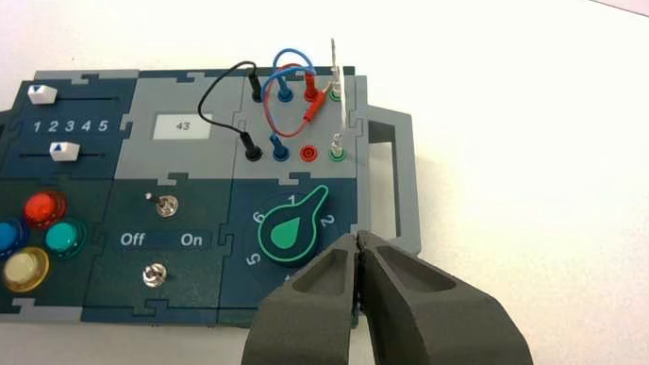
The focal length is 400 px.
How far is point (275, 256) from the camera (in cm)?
27.6
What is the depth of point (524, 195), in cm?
39.7
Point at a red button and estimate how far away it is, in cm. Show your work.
Position in the image: (45, 207)
Edge pixels: (24, 210), (65, 210)
Apparent span = 65 - 24 = 41 px
True span ≈ 3.1 cm
Depth = focal length · true span / apparent span = 400 · 3.1 / 41 = 30.2 cm
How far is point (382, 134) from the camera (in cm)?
35.2
